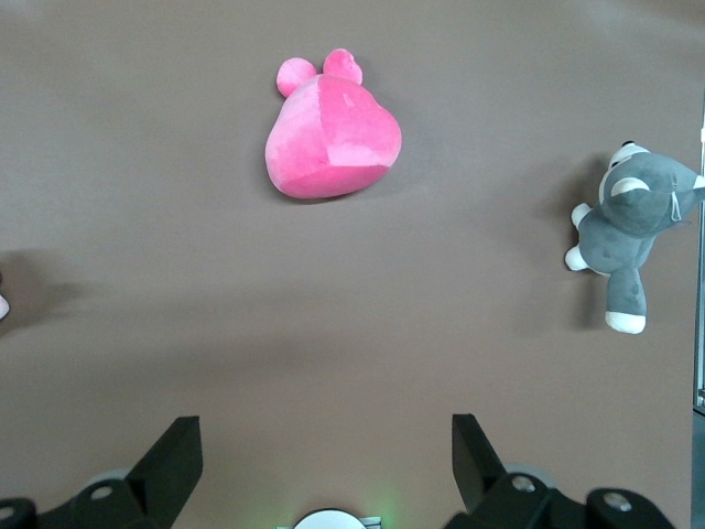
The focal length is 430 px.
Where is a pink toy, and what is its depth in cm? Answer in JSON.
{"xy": [334, 142], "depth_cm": 53.2}
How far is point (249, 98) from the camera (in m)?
0.65
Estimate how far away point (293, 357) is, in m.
0.71
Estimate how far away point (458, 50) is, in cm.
66.1
